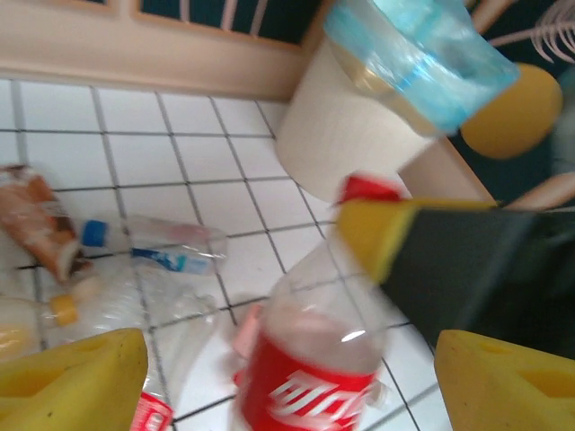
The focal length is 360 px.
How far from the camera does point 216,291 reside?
1.515 ft

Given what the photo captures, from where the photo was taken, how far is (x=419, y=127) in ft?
1.618

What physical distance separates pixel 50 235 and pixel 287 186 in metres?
0.369

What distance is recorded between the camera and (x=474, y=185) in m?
0.741

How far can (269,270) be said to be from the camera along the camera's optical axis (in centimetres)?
51.5

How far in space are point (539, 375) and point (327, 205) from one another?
1.903ft

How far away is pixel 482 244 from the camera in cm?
11.3

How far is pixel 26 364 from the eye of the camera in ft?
0.234

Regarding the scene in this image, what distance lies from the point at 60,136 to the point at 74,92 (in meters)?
0.094

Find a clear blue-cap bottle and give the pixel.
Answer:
[153,245]

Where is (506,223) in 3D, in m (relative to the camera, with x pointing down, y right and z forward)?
(0.002, 0.069, 0.110)

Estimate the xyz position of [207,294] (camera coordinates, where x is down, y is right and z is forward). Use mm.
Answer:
(98, -101, 454)

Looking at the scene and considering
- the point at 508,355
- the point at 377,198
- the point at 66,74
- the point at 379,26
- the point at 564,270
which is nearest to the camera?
the point at 508,355

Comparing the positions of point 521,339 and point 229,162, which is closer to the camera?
point 521,339

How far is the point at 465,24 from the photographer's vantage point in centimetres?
55.9

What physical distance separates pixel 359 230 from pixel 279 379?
71 millimetres

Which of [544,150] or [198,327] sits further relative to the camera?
[544,150]

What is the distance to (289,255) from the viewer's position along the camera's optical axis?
54.6cm
